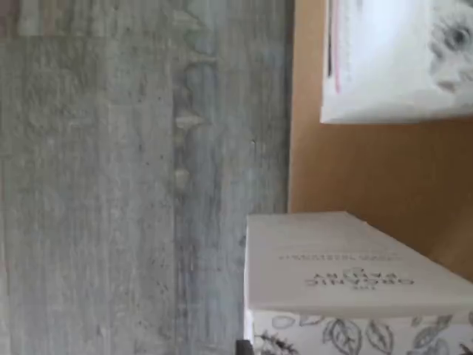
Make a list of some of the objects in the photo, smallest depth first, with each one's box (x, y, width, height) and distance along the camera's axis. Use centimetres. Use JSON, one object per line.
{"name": "white package", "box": [321, 0, 152, 124], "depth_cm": 16.3}
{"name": "brown cardboard box", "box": [290, 0, 183, 280], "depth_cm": 31.0}

